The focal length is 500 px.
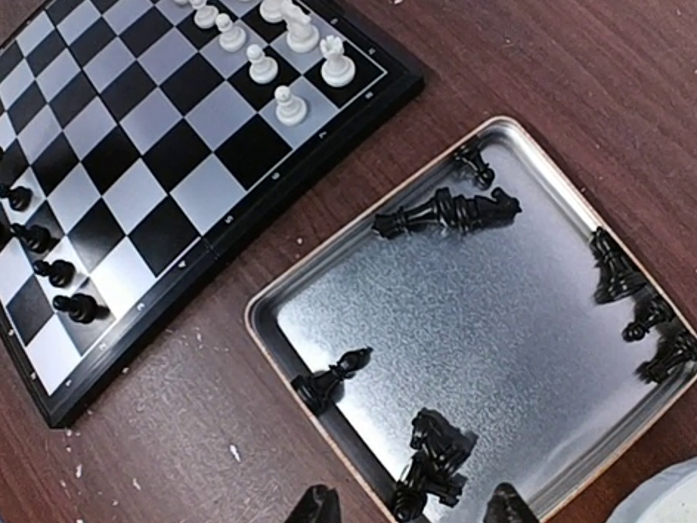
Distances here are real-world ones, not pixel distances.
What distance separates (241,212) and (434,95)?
121 millimetres

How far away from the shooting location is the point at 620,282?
8.31 inches

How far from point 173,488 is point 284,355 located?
0.318 ft

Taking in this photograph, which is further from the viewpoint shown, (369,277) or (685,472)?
(369,277)

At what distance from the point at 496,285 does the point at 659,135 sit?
0.431ft

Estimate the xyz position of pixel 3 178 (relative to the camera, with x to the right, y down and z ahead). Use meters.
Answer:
(-0.231, -0.051, 0.278)

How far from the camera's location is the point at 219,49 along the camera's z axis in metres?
0.270

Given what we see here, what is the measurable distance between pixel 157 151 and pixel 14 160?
0.118 metres

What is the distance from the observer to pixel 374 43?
256 mm

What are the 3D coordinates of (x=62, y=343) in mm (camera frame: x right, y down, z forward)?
(-159, 46, 246)

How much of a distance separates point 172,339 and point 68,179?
11.6 cm

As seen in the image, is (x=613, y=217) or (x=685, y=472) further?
(x=613, y=217)

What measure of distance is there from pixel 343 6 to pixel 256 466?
0.267 meters

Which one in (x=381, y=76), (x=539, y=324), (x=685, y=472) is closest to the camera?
(x=685, y=472)

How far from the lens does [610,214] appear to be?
0.234 m

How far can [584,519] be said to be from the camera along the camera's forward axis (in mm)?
205

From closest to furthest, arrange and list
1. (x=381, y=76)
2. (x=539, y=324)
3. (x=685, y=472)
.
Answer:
(x=685, y=472) < (x=539, y=324) < (x=381, y=76)

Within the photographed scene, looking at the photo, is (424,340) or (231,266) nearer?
(424,340)

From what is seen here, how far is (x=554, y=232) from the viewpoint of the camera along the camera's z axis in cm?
23.6

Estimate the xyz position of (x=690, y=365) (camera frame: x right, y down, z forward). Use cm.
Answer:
(16.7, 5.4, 20.4)

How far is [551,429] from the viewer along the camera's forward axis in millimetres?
217

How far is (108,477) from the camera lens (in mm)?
244

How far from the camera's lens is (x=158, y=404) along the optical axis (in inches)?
9.78
